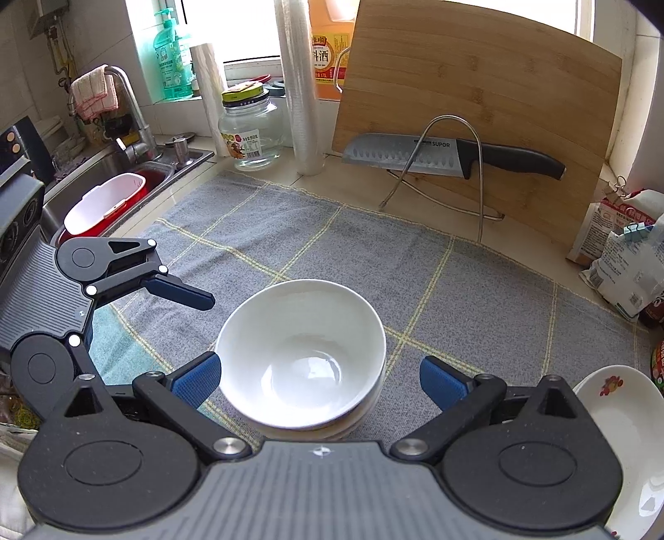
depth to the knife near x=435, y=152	33.0 centimeters.
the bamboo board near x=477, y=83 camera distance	26.8 centimeters.
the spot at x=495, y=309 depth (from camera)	29.1 centimeters.
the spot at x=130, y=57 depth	58.2 centimeters.
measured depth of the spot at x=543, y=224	28.4 centimeters.
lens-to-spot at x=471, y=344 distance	27.0 centimeters.
